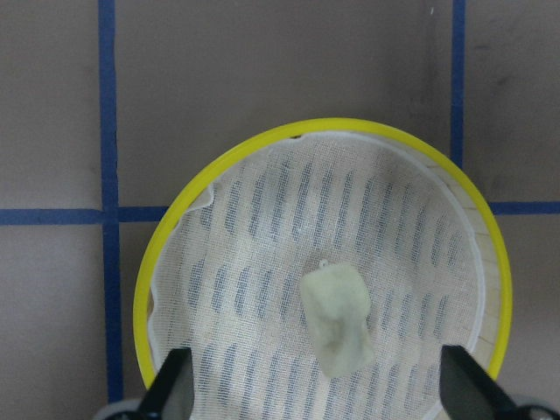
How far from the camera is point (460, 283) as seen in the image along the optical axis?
0.890 feet

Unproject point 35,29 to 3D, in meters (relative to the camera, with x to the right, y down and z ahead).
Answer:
(-0.153, -0.111, 0.248)

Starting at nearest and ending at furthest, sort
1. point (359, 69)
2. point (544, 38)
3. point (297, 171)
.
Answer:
point (297, 171) → point (359, 69) → point (544, 38)

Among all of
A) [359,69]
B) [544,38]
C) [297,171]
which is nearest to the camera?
[297,171]

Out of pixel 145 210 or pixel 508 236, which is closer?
pixel 145 210

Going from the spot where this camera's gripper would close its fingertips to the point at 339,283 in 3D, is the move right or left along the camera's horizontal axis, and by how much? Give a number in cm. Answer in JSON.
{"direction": "right", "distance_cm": 2.4}

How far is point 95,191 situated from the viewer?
259 mm

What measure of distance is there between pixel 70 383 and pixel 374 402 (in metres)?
0.20

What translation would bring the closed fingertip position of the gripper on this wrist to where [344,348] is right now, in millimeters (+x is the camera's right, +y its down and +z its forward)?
(28, 34, 108)

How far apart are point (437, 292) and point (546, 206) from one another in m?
0.12

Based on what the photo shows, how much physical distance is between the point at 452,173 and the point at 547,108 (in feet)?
0.46

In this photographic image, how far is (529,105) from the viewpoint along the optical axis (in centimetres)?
30.9

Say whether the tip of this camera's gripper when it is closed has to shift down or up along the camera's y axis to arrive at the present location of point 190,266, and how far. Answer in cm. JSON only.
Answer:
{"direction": "up", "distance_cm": 2.4}

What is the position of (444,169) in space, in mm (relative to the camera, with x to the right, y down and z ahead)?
(95, -24, 239)

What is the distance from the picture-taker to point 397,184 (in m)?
0.26

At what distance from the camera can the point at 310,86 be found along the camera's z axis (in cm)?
27.9

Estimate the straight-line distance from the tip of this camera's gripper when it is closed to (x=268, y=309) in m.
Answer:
0.10

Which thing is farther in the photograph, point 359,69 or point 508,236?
point 508,236

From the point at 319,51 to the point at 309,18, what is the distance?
2.3 cm

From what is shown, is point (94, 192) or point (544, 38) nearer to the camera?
point (94, 192)

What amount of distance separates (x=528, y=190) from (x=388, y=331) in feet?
0.52

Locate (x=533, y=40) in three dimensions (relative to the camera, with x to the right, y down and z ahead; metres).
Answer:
(0.190, -0.128, 0.306)

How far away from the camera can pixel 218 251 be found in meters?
0.25

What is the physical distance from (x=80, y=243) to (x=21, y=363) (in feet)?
0.28

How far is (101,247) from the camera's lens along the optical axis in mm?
262

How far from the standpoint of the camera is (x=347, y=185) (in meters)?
0.26

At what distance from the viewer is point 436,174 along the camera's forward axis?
25.3 cm
